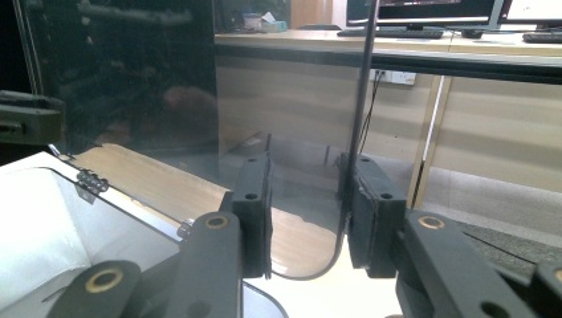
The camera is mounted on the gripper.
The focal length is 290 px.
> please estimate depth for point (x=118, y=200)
0.175 m
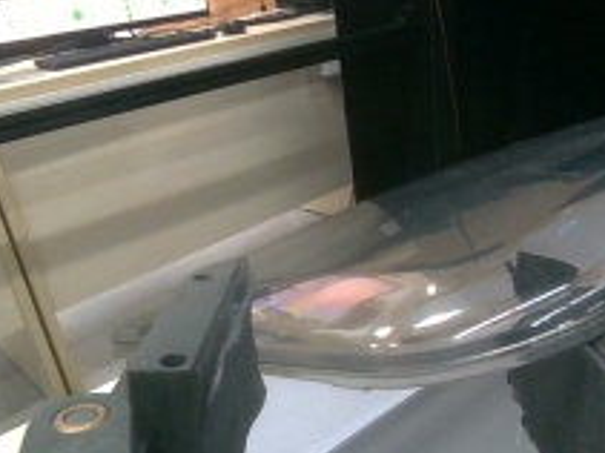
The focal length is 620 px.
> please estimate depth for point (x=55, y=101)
0.963 m
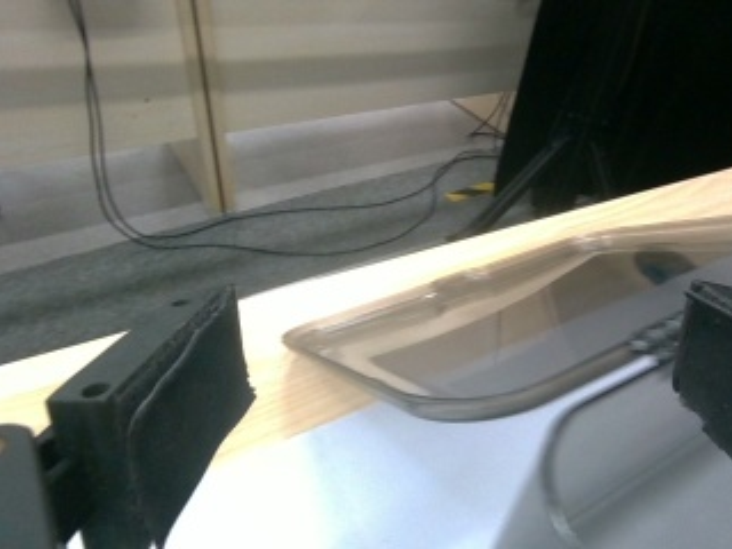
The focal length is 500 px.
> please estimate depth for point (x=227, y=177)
1.380 m
